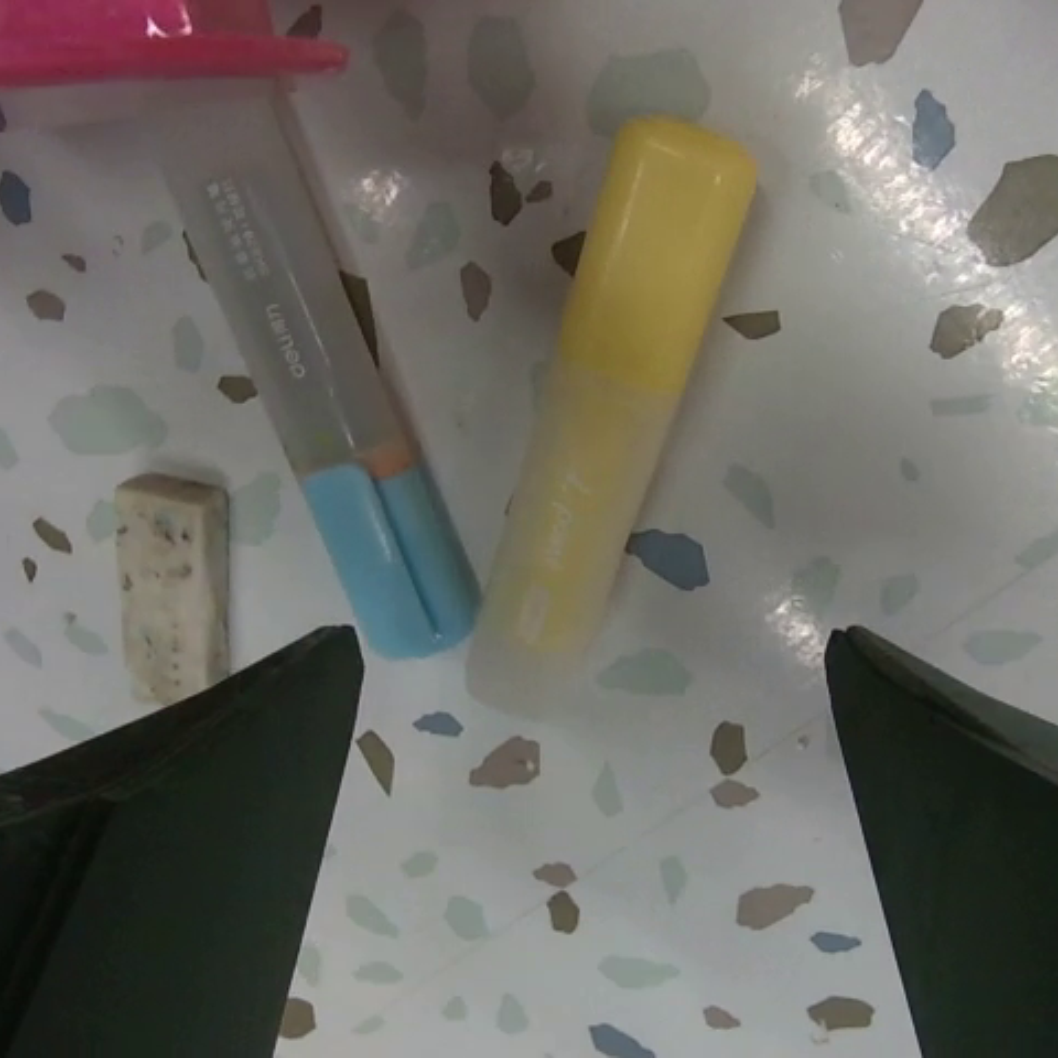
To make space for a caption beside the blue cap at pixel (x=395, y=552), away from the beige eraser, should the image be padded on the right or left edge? Right.
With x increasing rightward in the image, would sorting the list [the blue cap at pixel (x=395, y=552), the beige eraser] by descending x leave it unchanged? Yes.
